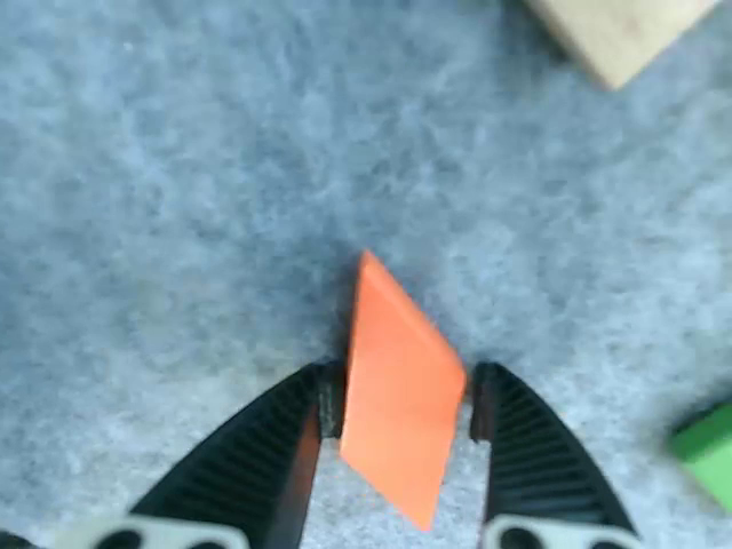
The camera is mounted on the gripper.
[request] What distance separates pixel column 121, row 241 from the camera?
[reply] approx. 12 centimetres
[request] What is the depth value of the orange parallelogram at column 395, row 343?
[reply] approx. 12 centimetres
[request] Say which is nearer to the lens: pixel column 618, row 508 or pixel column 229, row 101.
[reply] pixel column 618, row 508
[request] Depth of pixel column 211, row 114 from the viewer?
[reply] approx. 11 centimetres
